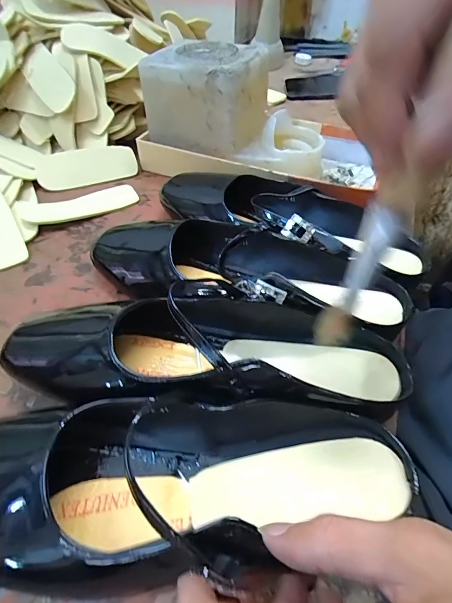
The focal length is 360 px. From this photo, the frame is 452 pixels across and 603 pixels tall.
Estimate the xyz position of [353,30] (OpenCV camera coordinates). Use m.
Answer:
(0.262, -0.555, 0.730)

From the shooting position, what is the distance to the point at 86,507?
198 millimetres

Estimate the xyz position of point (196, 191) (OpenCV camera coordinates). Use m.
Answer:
(-0.031, -0.114, 0.370)

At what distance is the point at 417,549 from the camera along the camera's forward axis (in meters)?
0.109

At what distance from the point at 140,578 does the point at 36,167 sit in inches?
16.75

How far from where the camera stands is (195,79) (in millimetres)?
353

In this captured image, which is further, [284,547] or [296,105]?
[296,105]

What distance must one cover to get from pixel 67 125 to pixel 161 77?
13.9 cm

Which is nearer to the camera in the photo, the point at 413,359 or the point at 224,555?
the point at 224,555

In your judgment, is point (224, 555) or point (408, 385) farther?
point (408, 385)

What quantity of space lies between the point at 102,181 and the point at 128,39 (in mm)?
201

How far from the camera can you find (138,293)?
31.2cm

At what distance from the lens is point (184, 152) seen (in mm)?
398

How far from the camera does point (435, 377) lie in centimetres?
33.0

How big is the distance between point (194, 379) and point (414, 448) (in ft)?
0.700

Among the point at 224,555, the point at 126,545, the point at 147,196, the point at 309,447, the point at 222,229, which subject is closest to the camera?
the point at 224,555

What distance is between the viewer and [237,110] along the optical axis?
37.2 cm

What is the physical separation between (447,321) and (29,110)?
54.5 cm

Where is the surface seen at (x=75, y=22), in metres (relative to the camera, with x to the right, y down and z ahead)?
(-0.185, -0.341, 0.436)

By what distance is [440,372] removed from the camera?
33.2 cm

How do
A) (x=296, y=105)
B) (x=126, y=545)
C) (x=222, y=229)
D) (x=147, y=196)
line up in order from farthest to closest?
(x=296, y=105)
(x=147, y=196)
(x=222, y=229)
(x=126, y=545)

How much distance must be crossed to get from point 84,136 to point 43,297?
240 mm

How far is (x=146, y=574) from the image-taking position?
0.167m
